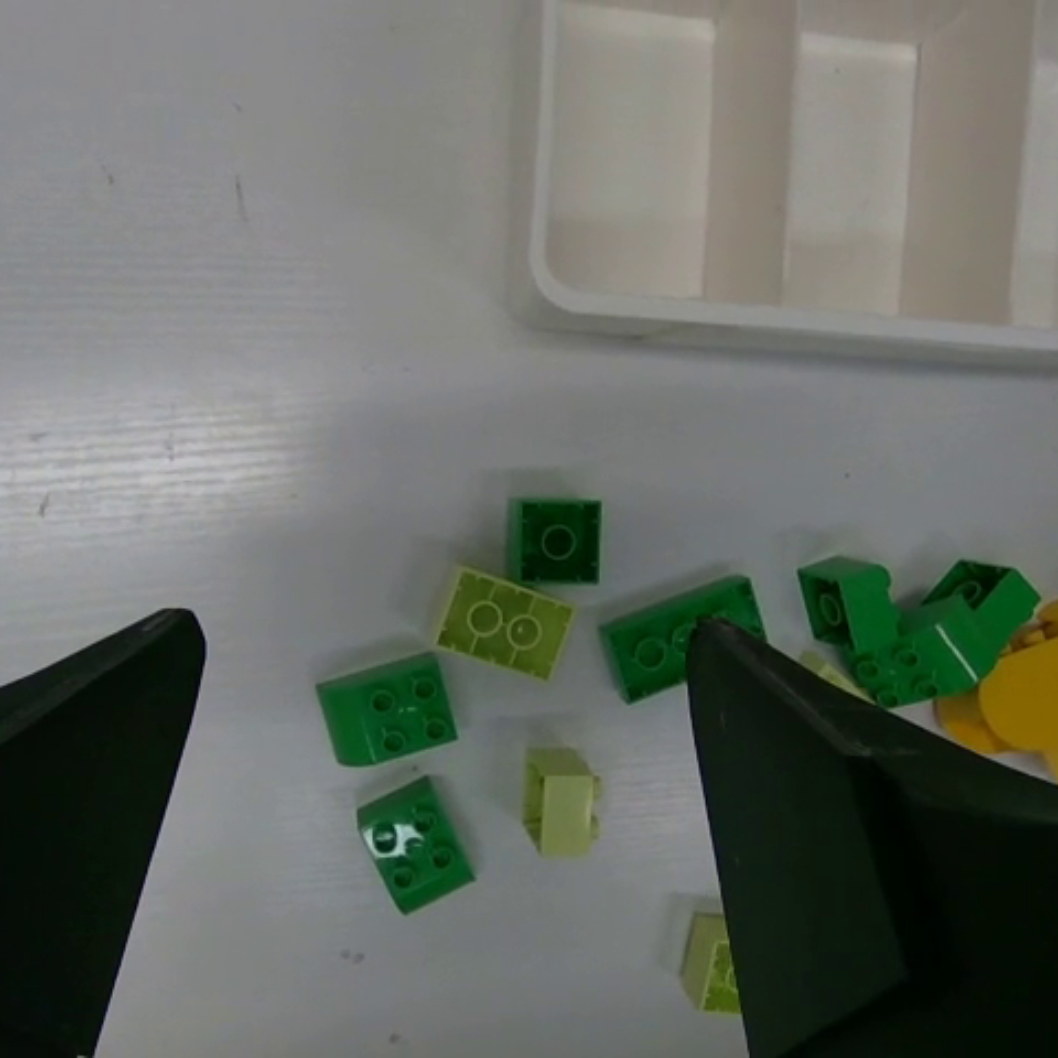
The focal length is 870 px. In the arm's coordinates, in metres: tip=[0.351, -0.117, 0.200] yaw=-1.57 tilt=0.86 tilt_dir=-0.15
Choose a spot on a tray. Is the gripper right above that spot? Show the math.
Tray: pixel (642, 298)
Spot straight below the gripper: (368, 562)
Gap right in the image ≈ 0.072 m
Gap up in the image ≈ 0.080 m
Image right, in the arm's axes = (cos(yaw), sin(yaw)) = (cos(-1.57), sin(-1.57)) = (0.001, -1.000)
Image up, in the arm's axes = (-sin(yaw), cos(yaw)) = (1.000, 0.001)
Move = gap right * image right + gap up * image up = 0.072 * (0.001, -1.000) + 0.080 * (1.000, 0.001) = (0.080, -0.072) m
Goal = tip + move = (0.351, -0.117) + (0.080, -0.072) = (0.431, -0.189) m
Length of the move = sqrt(0.080^2 + (-0.072)^2) = 0.108 m
Lined up (within 0.02 m)? 0.108 >= 0.02, so no
